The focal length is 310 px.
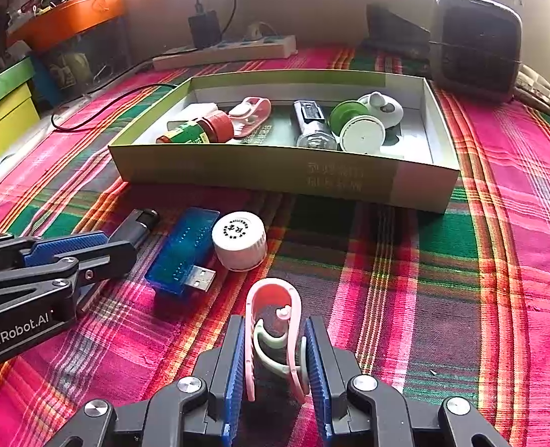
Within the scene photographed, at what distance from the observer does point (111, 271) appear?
149mm

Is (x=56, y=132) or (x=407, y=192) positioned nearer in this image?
(x=407, y=192)

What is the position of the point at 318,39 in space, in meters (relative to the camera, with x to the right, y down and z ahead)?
(0.081, -0.344, 0.502)

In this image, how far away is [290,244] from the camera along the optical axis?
170mm

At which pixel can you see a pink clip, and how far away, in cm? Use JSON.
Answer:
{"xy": [275, 328], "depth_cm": 11.7}

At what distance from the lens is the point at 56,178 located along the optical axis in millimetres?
273

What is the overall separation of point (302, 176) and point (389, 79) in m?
0.16

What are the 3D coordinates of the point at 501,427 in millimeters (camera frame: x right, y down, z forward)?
(98, 84, 83)

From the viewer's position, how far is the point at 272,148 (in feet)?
0.58

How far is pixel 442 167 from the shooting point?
15.2cm

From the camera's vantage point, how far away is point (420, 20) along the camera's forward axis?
0.41m

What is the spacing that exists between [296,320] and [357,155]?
97mm

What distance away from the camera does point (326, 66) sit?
1.293 ft

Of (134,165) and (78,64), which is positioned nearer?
(134,165)

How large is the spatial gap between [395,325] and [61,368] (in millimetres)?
174

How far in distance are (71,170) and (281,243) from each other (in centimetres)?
25.4

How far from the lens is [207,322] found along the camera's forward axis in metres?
0.14

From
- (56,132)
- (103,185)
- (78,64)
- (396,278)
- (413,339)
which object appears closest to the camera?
(413,339)
